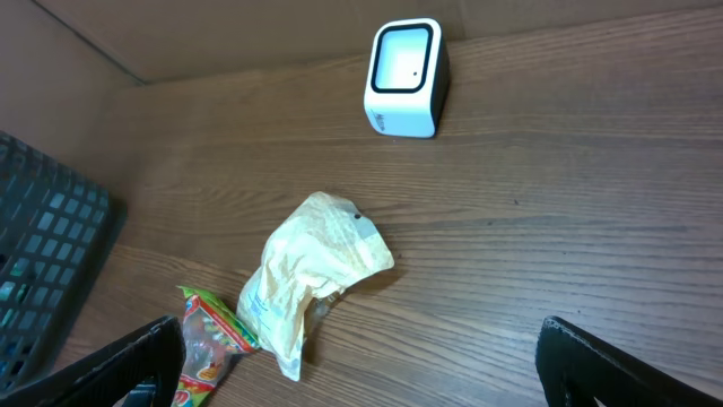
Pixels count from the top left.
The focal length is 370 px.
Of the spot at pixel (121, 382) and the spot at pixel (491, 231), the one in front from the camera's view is the spot at pixel (121, 382).
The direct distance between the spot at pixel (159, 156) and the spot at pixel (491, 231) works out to 65 centimeters.
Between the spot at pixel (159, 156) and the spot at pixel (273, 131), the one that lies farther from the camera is the spot at pixel (159, 156).
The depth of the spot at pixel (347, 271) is 39 centimeters.
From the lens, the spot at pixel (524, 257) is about 37 centimeters away.
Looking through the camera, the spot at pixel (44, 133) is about 87 centimeters away.
